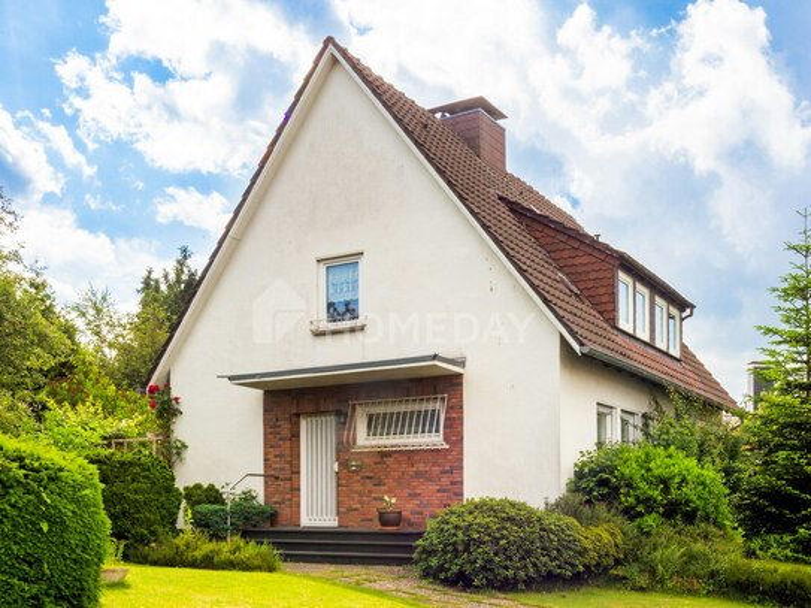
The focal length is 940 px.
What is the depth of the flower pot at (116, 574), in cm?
984.4
